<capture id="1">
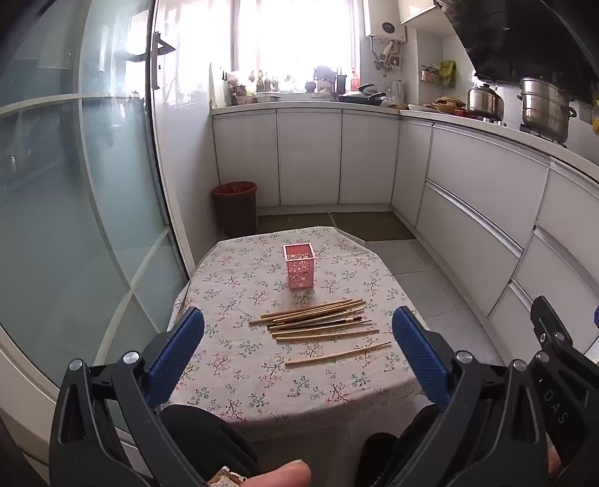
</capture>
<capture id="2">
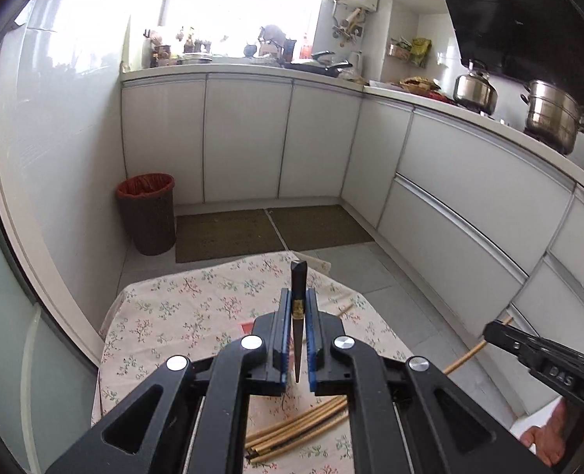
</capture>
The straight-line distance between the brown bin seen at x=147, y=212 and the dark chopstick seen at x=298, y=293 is 90.1 centimeters.
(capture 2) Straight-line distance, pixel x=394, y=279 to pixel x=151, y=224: 108.5 centimeters.
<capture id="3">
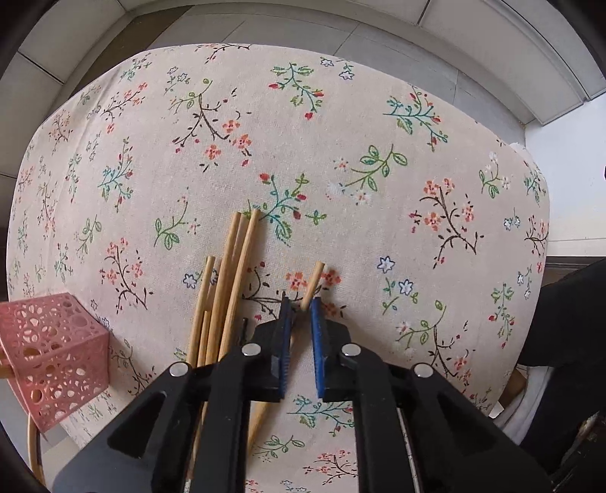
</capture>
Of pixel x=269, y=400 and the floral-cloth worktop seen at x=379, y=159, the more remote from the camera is the floral-cloth worktop seen at x=379, y=159.
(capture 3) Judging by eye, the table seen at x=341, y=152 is 12.6 centimeters from the camera.
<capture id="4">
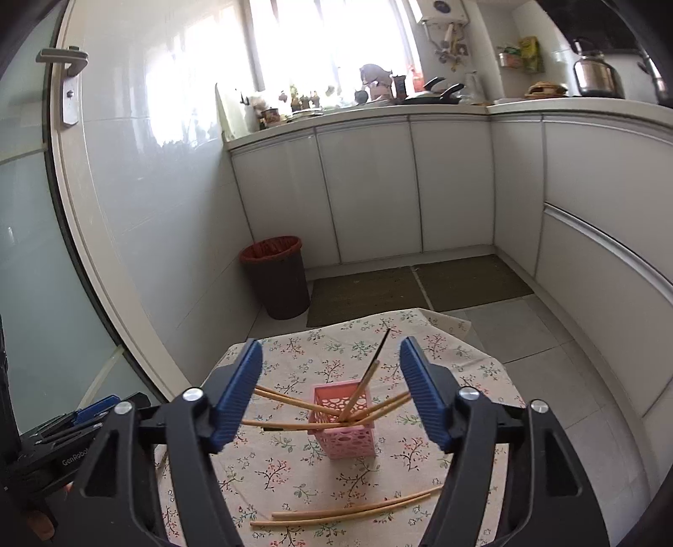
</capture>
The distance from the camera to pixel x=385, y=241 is 120.4 centimeters.
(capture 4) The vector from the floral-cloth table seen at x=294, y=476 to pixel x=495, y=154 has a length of 134.2 centimeters.
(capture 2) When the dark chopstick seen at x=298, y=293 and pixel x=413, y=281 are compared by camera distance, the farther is pixel x=413, y=281.
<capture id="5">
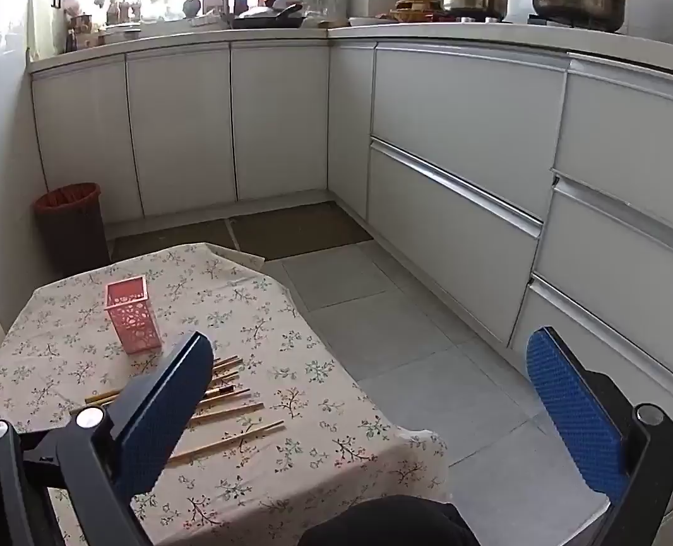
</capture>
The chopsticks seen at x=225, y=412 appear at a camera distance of 50.8 centimeters.
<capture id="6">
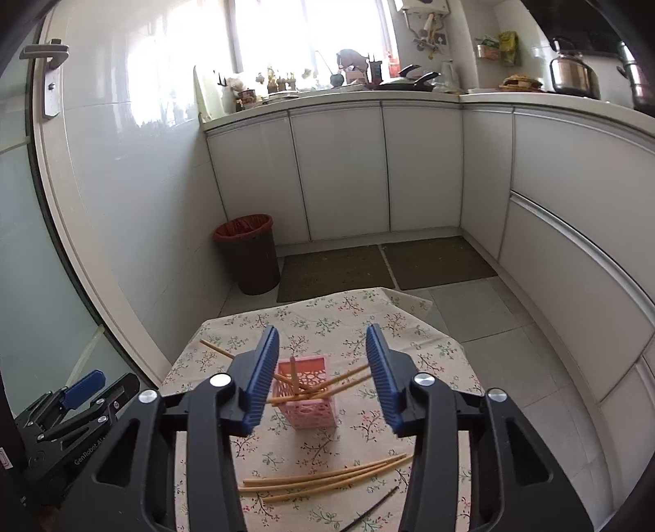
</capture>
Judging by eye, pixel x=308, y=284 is 112.1 centimeters from the camera.
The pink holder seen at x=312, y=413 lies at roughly 30.8 centimeters from the camera.
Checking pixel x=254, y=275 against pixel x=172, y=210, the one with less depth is pixel x=172, y=210.
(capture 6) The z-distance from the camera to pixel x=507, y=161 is 68.9 centimeters.
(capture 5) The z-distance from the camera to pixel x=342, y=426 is 49.6 centimeters.
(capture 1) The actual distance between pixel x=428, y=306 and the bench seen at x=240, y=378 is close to 83.8 centimeters.
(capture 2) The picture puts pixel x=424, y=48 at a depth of 106.3 centimeters.
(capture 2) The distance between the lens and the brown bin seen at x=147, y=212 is 81.8 centimeters.
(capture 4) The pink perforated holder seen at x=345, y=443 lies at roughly 28.4 centimeters from the camera.
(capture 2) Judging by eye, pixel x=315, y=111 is 109.4 centimeters from the camera.
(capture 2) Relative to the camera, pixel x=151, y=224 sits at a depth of 85.8 centimeters.
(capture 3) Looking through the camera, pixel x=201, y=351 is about 12.2 centimeters away.
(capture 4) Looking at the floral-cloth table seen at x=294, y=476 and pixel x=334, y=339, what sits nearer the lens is the floral-cloth table seen at x=294, y=476.
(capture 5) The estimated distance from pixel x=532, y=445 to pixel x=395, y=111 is 96.6 centimeters.
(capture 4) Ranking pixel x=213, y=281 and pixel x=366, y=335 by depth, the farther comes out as pixel x=213, y=281.
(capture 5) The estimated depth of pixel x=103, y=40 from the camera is 130.7 centimeters.
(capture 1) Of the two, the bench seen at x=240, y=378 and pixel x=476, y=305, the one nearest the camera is the bench seen at x=240, y=378.
